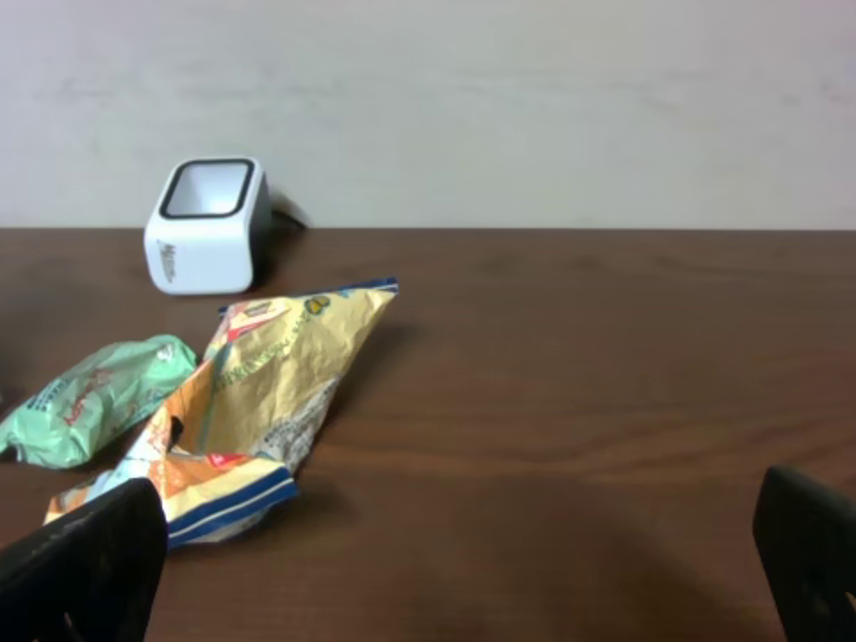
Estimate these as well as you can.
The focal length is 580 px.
Prompt: In comparison with the teal packet, is the snack bag at pixel (270, 402) positioned left or right in the photo?
Response: right

Prompt: As the camera sees it, how much left or right, up or down, and forward or back does the teal packet at pixel (91, 396) need to travel to get to the scanner at pixel (209, 222)? Measure in centimetres.
Response: right: 0.7 cm, up: 12.4 cm, forward: 14.6 cm

Prompt: Toward the scanner in the image: is the snack bag at pixel (270, 402) moved up or down?
Response: up

Prompt: From what you can see, is the teal packet narrow enough to fit between fingers opened to 8 cm? True or false?
Response: true

